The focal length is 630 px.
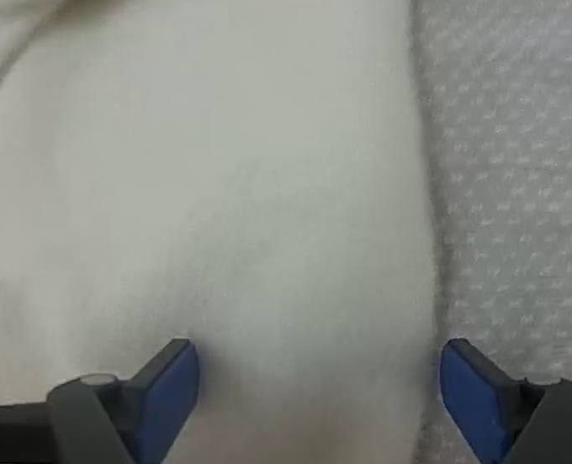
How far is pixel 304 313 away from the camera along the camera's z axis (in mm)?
143

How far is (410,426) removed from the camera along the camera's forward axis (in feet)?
0.462

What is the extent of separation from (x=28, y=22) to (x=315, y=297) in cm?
15.2

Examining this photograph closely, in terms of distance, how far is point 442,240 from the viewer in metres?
0.159

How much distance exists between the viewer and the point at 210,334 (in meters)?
0.148

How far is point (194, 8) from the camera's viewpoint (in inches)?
7.65

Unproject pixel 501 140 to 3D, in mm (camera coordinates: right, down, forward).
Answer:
(57, -24, 155)

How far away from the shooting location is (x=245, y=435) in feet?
0.472

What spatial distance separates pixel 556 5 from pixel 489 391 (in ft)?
0.384

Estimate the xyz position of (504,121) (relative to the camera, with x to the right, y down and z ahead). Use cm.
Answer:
(5.8, -2.9, 15.6)

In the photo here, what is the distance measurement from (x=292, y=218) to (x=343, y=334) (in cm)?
3.1

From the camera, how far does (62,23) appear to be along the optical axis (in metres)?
0.209

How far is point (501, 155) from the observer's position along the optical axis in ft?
0.507

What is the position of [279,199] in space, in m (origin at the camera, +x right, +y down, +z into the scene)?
(-0.002, -0.008, 0.154)

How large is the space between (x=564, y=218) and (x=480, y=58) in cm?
5.1

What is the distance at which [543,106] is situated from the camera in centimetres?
15.2
